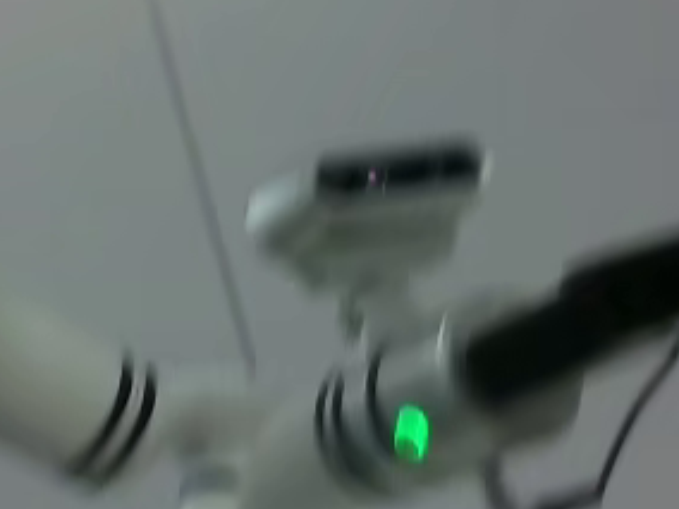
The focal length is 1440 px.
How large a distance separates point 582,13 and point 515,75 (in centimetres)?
6.4

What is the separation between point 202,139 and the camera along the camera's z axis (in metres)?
0.931

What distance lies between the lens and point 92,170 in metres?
0.914

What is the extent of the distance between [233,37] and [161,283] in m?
0.167

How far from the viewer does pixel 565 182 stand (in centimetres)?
98.6

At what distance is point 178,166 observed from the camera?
0.926 m

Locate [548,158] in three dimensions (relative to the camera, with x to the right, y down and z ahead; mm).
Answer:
(141, -65, 983)

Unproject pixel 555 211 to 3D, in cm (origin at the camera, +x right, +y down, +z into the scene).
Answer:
(14.6, -2.9, 98.3)

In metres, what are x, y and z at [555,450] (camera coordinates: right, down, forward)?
(0.145, 0.132, 0.983)

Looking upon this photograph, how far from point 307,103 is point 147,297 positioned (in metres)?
0.165

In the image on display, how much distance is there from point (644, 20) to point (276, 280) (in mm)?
312

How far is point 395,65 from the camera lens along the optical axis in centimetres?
96.1

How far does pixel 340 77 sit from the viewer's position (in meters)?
0.952

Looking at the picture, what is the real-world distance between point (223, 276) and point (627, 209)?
28.1cm

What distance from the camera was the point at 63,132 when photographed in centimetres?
91.1

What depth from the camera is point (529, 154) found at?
0.980m

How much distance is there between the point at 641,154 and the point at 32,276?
1.371ft

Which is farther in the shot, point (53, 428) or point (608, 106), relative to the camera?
point (608, 106)

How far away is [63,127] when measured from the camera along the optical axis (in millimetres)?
911

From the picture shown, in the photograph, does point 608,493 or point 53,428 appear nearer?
point 53,428
